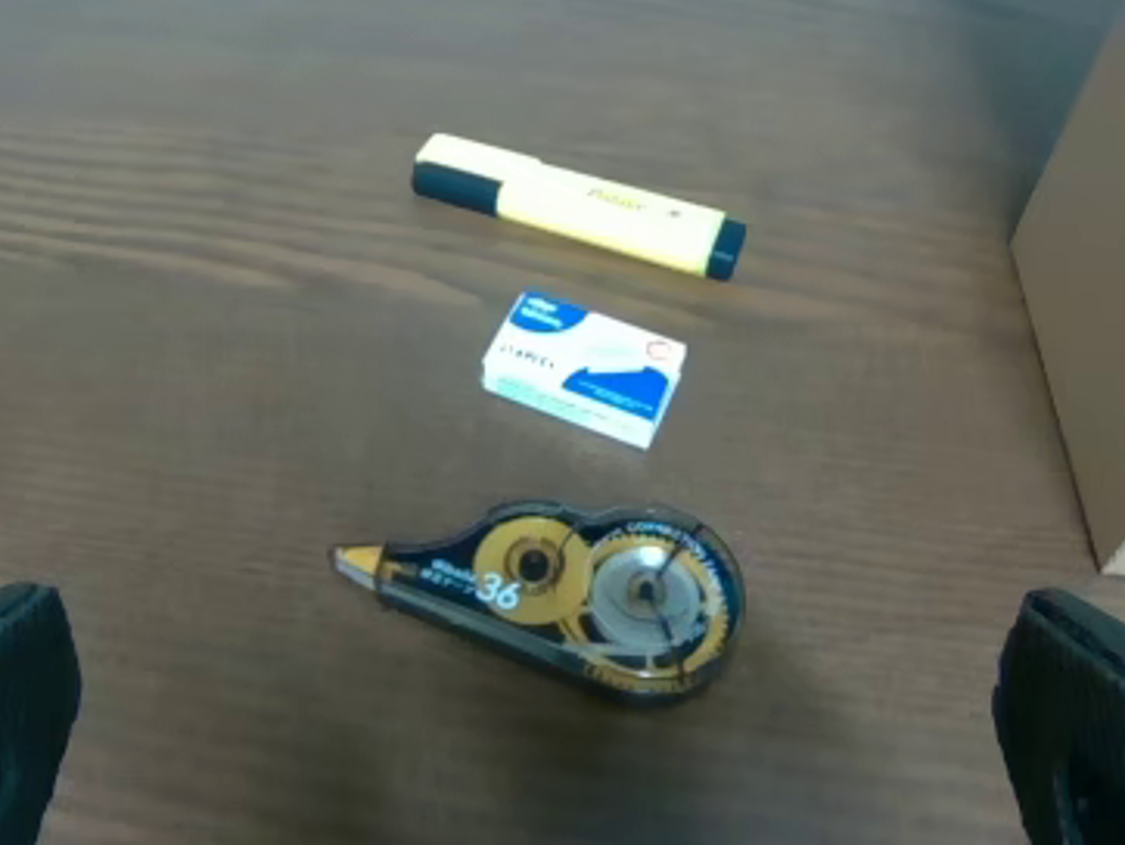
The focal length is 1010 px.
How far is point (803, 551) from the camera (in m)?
0.264
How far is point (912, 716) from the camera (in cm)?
23.4
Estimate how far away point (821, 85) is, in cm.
43.0
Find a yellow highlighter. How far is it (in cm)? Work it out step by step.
Location: (498, 181)
Edges: (419, 159), (738, 251)
Span in the image = sqrt((738 - 419)^2 + (251 - 159)^2) = 332 px
True span ≈ 11.4 cm
Depth = focal length * true span / span in the image = 1010 * 11.4 / 332 = 34.7 cm
